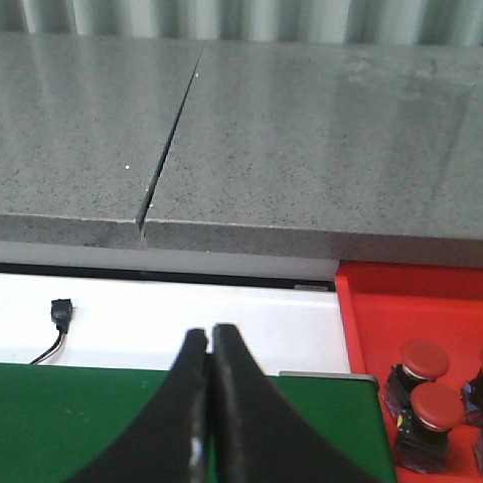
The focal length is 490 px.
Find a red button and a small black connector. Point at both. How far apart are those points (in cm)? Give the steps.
Red button: pixel (424, 357), depth ≈ 40.1 cm
Small black connector: pixel (61, 307), depth ≈ 53.4 cm
Gap across the image ≈ 33.1 cm
Depth gap = 53.4 - 40.1 = 13.3 cm
Distance = sqrt(gap across the image^2 + depth gap^2) = sqrt(33.1^2 + 13.3^2) = 35.7 cm
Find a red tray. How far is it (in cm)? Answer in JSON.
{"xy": [464, 309], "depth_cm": 54.4}
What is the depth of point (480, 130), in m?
0.69
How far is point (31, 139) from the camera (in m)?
0.67
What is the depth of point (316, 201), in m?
0.55
